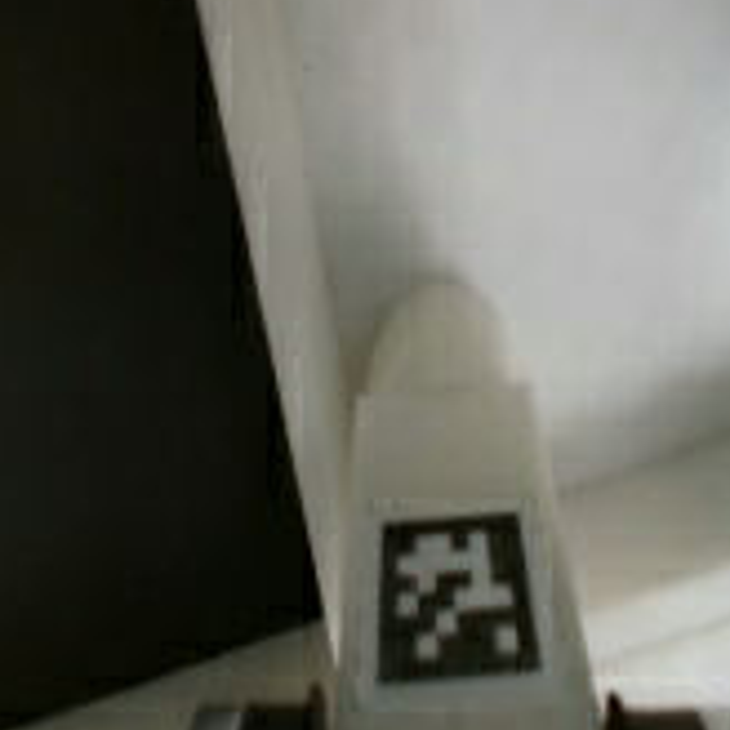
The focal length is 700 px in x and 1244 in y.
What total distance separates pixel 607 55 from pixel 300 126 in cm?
5.9

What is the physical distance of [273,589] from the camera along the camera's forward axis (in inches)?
6.62

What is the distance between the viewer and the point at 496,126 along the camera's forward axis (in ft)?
0.441

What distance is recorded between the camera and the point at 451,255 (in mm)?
141

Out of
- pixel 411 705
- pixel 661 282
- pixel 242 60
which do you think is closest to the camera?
pixel 411 705

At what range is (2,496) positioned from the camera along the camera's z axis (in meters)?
0.167

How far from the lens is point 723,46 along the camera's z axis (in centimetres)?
12.8

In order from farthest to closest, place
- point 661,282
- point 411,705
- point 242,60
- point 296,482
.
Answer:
point 296,482
point 661,282
point 242,60
point 411,705

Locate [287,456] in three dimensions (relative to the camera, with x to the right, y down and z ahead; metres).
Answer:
(-0.017, 0.012, 0.159)

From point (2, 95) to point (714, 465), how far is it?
15.0cm

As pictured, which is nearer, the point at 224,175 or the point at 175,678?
the point at 224,175

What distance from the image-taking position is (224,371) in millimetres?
155

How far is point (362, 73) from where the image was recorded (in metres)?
0.134

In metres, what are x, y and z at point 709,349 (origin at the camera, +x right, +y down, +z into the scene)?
(0.072, -0.002, 0.142)

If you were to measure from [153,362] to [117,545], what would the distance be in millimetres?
29

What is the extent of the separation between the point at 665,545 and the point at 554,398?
0.028 metres

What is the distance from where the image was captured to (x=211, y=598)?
170 millimetres

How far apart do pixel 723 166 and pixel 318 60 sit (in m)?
0.079

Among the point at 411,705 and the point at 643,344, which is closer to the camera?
the point at 411,705

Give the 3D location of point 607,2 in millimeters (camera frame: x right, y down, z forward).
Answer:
(45, -38, 128)

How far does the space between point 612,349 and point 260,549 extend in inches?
3.27

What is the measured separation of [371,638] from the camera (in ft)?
0.251

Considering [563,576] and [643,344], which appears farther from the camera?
[643,344]
